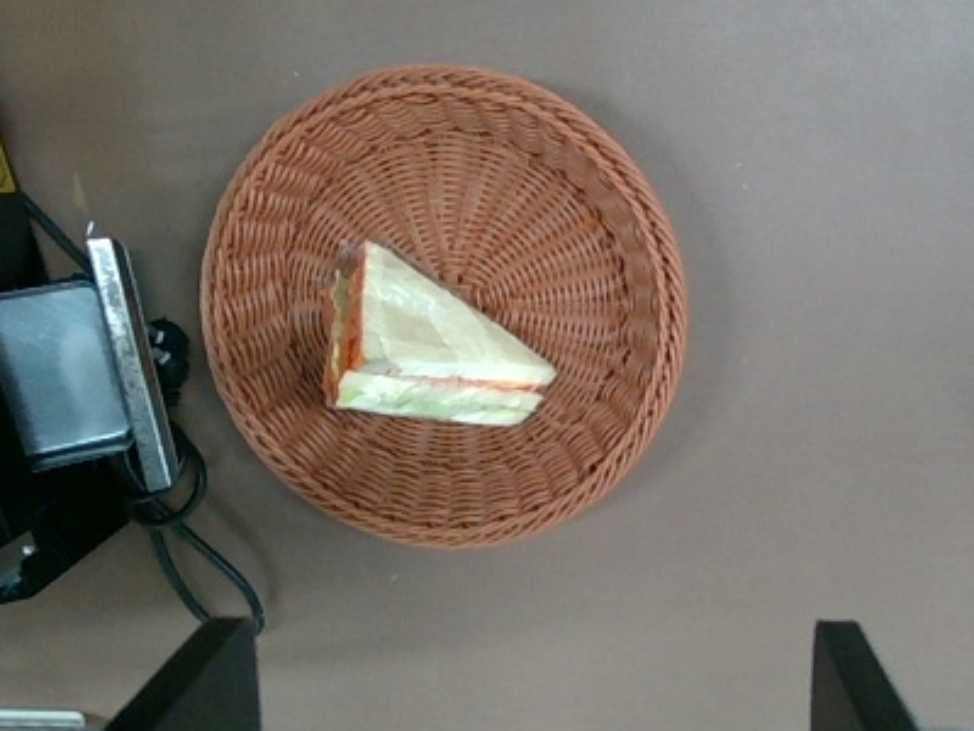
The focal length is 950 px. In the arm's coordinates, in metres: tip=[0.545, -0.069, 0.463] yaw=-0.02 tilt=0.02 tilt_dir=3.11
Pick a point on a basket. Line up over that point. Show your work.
Basket: pixel (585, 198)
Going straight down, the gripper lands at: (603, 295)
Offset right in the image ≈ -0.010 m
Offset up in the image ≈ 0.062 m
Image right, in the arm's axes = (cos(yaw), sin(yaw)) = (cos(-0.02), sin(-0.02)) = (1.000, -0.020)
Image up, in the arm's axes = (-sin(yaw), cos(yaw)) = (0.020, 1.000)
Move = offset right * image right + offset up * image up = -0.010 * (1.000, -0.020) + 0.062 * (0.020, 1.000) = (-0.009, 0.062) m
Target = tip + move = (0.545, -0.069) + (-0.009, 0.062) = (0.536, -0.007) m
Length of the move = sqrt((-0.009)^2 + 0.062^2) = 0.063 m
Already lined up (within 0.02 m)? 0.063 >= 0.02, so no
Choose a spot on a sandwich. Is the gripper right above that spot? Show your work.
Sandwich: pixel (424, 354)
Going straight down, the gripper lands at: (603, 295)
Offset right in the image ≈ -0.097 m
Offset up in the image ≈ -0.020 m
Image right, in the arm's axes = (cos(yaw), sin(yaw)) = (cos(-0.02), sin(-0.02)) = (1.000, -0.020)
Image up, in the arm's axes = (-sin(yaw), cos(yaw)) = (0.020, 1.000)
Move = offset right * image right + offset up * image up = -0.097 * (1.000, -0.020) + (-0.020) * (0.020, 1.000) = (-0.097, -0.018) m
Target = tip + move = (0.545, -0.069) + (-0.097, -0.018) = (0.448, -0.087) m
Length of the move = sqrt((-0.097)^2 + (-0.018)^2) = 0.099 m
Lined up (within 0.02 m)? 0.099 >= 0.02, so no
